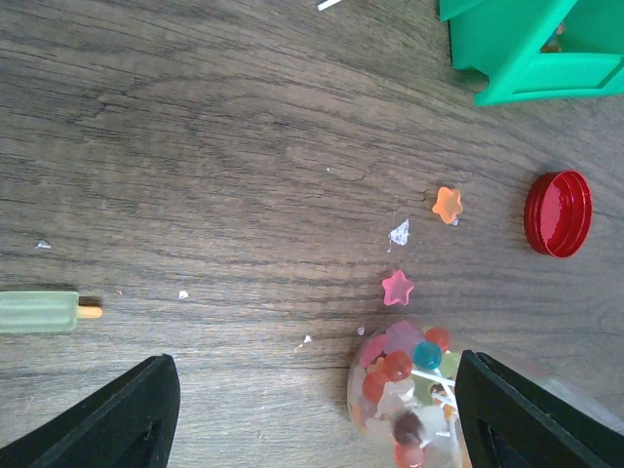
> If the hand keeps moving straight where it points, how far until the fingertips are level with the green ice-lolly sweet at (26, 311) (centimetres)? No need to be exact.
4
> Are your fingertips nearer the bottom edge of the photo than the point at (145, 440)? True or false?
False
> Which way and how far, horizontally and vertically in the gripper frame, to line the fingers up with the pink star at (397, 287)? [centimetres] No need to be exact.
right by 5, then down by 5
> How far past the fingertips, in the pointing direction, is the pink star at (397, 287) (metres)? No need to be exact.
0.12
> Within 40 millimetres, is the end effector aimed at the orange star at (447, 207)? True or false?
False
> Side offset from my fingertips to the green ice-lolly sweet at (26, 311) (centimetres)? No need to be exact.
left by 11
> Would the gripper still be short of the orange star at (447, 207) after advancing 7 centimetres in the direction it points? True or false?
True
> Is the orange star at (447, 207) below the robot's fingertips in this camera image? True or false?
False
